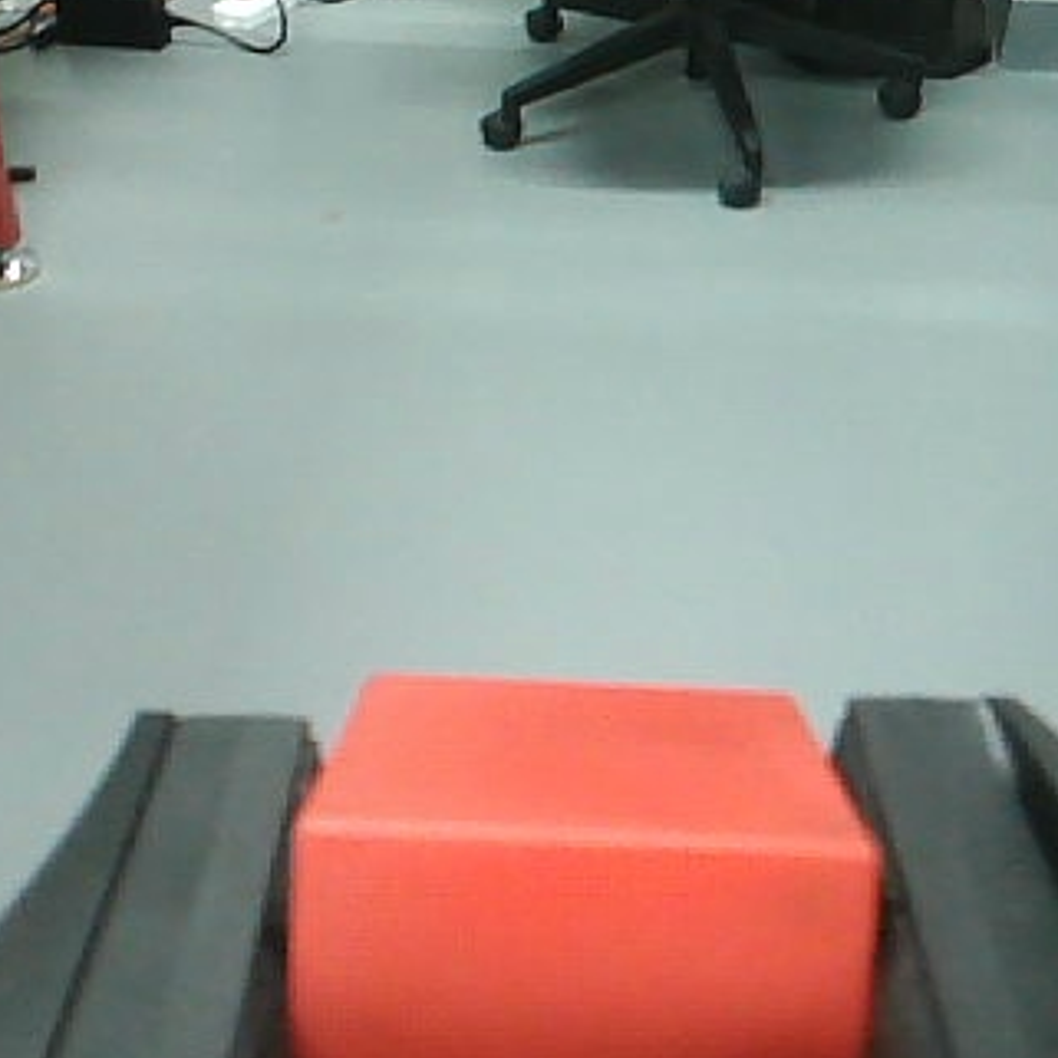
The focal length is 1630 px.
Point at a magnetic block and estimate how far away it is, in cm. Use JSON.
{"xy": [585, 937], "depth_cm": 9.1}
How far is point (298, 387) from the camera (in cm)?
185.8
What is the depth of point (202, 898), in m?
0.091
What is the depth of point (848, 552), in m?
1.608
